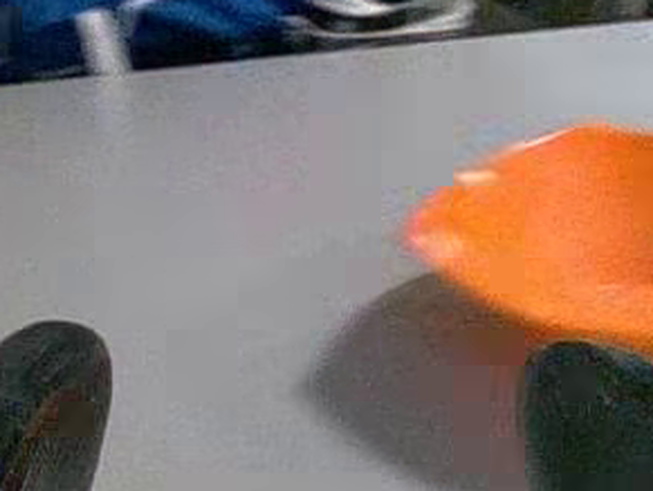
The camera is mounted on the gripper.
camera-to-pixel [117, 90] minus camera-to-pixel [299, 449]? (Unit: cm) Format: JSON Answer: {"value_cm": 45}
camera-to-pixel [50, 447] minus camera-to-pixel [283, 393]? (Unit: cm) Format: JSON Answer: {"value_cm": -27}
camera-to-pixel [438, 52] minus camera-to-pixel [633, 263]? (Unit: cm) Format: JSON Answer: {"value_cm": 41}
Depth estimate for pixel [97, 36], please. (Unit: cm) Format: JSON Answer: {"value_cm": 80}
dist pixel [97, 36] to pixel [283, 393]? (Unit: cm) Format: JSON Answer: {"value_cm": 55}
